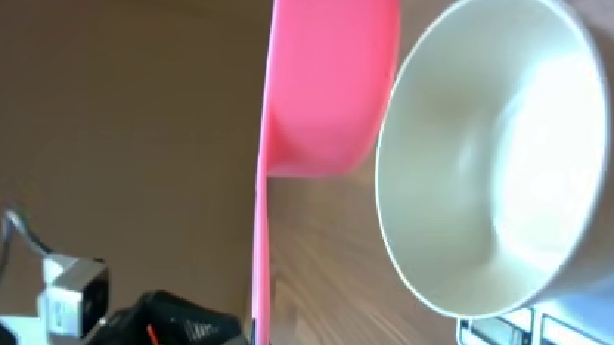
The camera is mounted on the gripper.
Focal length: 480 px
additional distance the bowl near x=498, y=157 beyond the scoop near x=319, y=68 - 203 mm
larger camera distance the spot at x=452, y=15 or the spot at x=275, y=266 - the spot at x=275, y=266
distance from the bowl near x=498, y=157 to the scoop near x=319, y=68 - 236 mm
